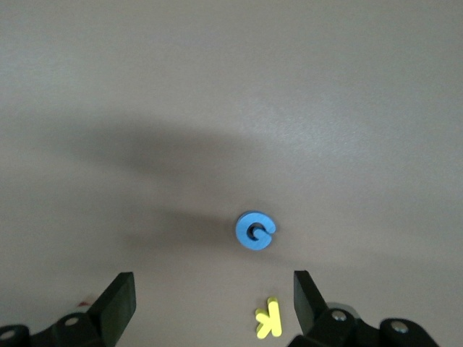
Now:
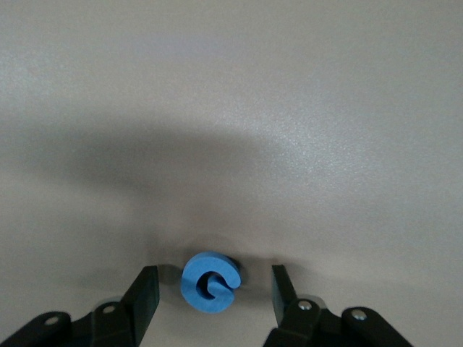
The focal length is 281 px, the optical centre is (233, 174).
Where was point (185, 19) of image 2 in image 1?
[236, 58]
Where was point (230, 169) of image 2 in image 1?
[267, 156]
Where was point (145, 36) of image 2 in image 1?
[210, 70]
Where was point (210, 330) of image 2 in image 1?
[255, 262]
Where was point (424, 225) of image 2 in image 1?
[398, 190]
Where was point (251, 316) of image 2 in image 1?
[282, 253]
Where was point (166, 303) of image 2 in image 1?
[225, 245]
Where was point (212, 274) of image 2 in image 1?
[256, 224]
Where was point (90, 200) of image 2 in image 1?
[176, 178]
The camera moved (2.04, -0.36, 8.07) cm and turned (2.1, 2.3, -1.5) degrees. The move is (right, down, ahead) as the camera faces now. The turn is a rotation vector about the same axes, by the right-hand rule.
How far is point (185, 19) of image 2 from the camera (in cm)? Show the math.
In image 1: (236, 58)
Lens distortion: small
Without the rotation = (236, 58) rotated by (-2.1, -2.3, 1.5) degrees = (228, 70)
Shift in y = 70 - 19 = 51 px
Pixels from centre = 70 - 174 = -104 px
Depth = (focal length * move down - pixels from centre * move ahead) / shift = (281 * (-0.36) - (-104) * 8.07) / 51 = (-101.16 - (-839.28)) / 51 = 738.12 / 51 = 14.5 cm
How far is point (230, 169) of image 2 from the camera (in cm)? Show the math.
In image 1: (267, 156)
Lens distortion: small
Without the rotation = (267, 156) rotated by (-2.1, -2.3, 1.5) degrees = (256, 167)
Shift in x = 256 - 230 = 26 px
Pixels from centre = 256 - 233 = 23 px
Depth = (focal length * move right - pixels from centre * move ahead) / shift = (281 * 2.04 - 23 * 8.07) / 26 = (573.24 - 185.61) / 26 = 387.63 / 26 = 14.9 cm
